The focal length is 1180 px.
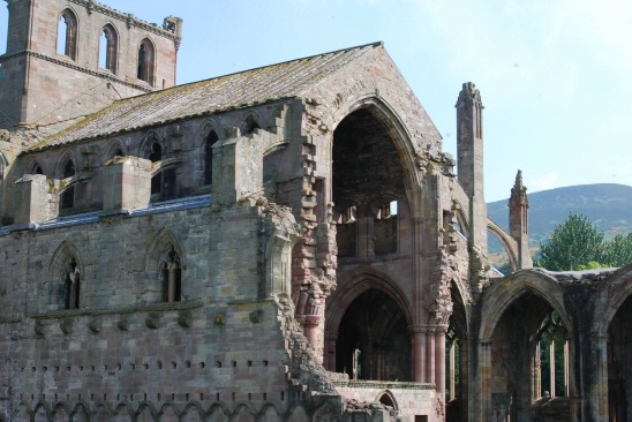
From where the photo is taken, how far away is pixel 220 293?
32.2 meters

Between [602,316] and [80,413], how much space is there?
1814 cm

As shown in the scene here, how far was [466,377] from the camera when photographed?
4416 cm

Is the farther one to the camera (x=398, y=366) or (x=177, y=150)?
(x=398, y=366)

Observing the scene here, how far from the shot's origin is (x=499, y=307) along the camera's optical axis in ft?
144

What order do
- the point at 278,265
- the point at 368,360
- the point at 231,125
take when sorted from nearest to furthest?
the point at 278,265 → the point at 231,125 → the point at 368,360

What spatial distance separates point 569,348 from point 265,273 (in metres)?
16.3

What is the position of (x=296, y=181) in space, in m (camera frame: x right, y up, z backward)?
(-0.57, 0.89, -35.65)

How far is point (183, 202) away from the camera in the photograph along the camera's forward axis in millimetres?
34813

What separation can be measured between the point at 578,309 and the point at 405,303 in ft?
20.1

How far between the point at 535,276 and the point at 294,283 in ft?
38.4

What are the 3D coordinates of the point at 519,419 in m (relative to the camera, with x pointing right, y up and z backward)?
(7.96, -8.14, -45.89)

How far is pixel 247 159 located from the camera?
33246 millimetres

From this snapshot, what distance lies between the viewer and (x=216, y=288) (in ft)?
106

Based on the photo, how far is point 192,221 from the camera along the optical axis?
3327 centimetres

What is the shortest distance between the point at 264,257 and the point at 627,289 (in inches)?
607

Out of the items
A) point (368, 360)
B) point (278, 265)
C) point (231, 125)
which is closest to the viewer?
point (278, 265)

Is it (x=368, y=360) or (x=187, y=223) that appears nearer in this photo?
(x=187, y=223)

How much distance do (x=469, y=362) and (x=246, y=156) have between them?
15.2 meters

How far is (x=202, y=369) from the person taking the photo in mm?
32456

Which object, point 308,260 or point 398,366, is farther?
point 398,366

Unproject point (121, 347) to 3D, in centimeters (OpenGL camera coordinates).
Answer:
(-563, -396, -3429)

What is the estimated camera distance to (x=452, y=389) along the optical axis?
48379 mm
